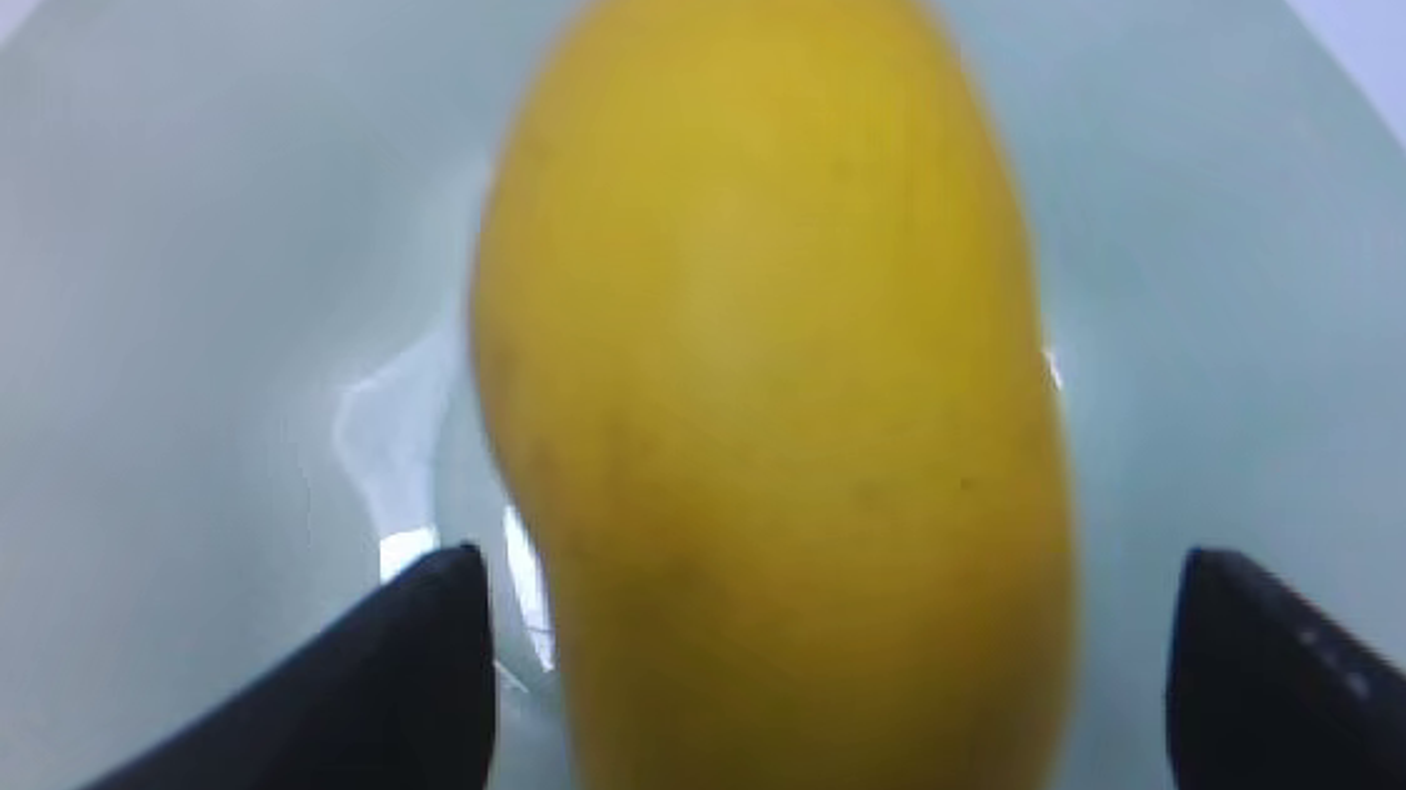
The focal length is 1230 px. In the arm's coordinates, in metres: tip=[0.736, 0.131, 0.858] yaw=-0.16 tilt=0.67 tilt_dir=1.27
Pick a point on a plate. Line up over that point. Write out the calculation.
Plate: at (1252, 203)
Going straight down, the gripper lands at: (761, 676)
Gap right in the picture ~ 0.067 m
Gap up in the picture ~ 0.068 m
Picture right, in the arm's axes = (cos(yaw), sin(yaw)) = (cos(-0.16), sin(-0.16)) = (0.987, -0.159)
Picture up, in the arm's axes = (-sin(yaw), cos(yaw)) = (0.159, 0.987)
Move = gap right * picture right + gap up * picture up = 0.067 * (0.987, -0.159) + 0.068 * (0.159, 0.987) = (0.077, 0.056) m
Target = tip + move = (0.736, 0.131) + (0.077, 0.056) = (0.813, 0.187) m
Length of the move = sqrt(0.077**2 + 0.056**2) = 0.095 m
Lined up before the move (within 0.02 m)? 0.095 >= 0.02, so no
